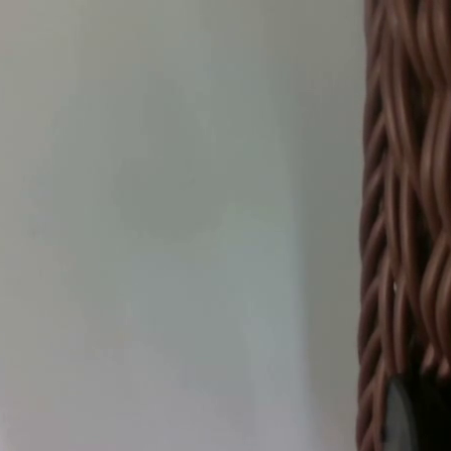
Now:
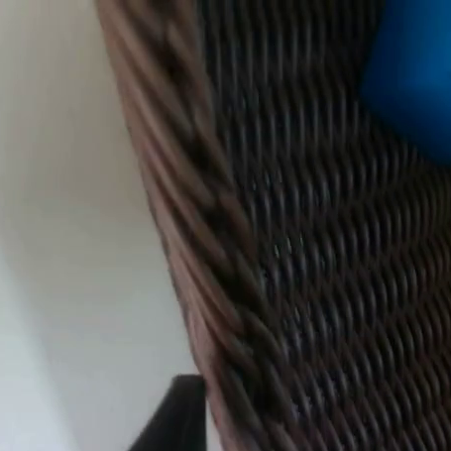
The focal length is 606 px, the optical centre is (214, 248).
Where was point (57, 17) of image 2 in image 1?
out of view
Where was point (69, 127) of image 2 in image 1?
out of view
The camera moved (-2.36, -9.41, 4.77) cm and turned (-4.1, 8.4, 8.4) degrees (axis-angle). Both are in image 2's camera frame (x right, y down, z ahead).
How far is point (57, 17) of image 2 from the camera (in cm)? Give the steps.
Same point in image 1: out of view, so can't triangulate
Estimated depth ≈ 16.4 cm
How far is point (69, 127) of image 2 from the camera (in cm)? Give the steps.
Same point in image 1: out of view, so can't triangulate
Estimated depth ≈ 17.0 cm
